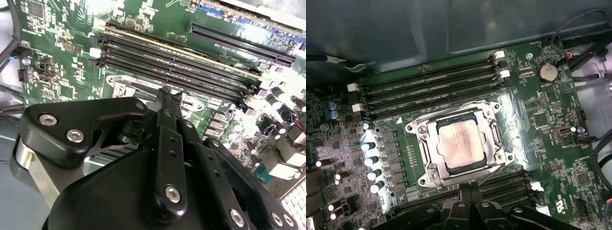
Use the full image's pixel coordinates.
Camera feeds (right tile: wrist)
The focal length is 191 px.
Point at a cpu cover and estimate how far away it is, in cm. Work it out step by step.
Position in the image: (490, 136)
Edge pixels: (421, 154), (499, 133)
Apparent size = sqrt((499 - 421)**2 + (154 - 133)**2) = 81 px
Actual size ~ 8.2 cm
Distance = focal length * actual size / apparent size = 191 * 8.2 / 81 = 19.3 cm
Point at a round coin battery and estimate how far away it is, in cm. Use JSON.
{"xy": [546, 72], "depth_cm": 20.7}
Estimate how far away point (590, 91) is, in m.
0.232
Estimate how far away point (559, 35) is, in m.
0.218
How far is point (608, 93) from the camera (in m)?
0.232
